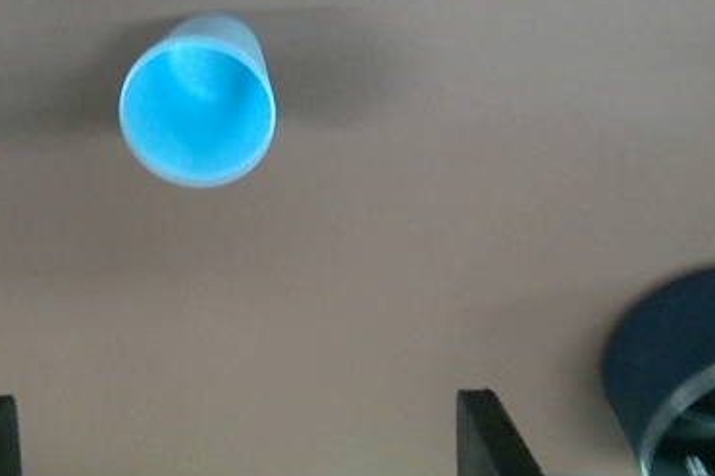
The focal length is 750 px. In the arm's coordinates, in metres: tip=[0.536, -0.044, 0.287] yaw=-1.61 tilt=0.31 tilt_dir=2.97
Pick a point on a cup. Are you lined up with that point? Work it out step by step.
Cup: pixel (197, 106)
Spot straight below the gripper: (285, 25)
Offset right in the picture ≈ -0.051 m
Offset up in the picture ≈ -0.045 m
Picture right, in the arm's axes = (cos(yaw), sin(yaw)) = (cos(-1.61), sin(-1.61)) = (-0.039, -0.999)
Picture up, in the arm's axes = (-sin(yaw), cos(yaw)) = (0.999, -0.039)
Move = offset right * picture right + offset up * picture up = -0.051 * (-0.039, -0.999) + (-0.045) * (0.999, -0.039) = (-0.043, 0.053) m
Target = tip + move = (0.536, -0.044) + (-0.043, 0.053) = (0.493, 0.009) m
Distance to move = sqrt((-0.043)^2 + 0.053^2) = 0.068 m
Lined up (within 0.02 m)? 0.068 >= 0.02, so no
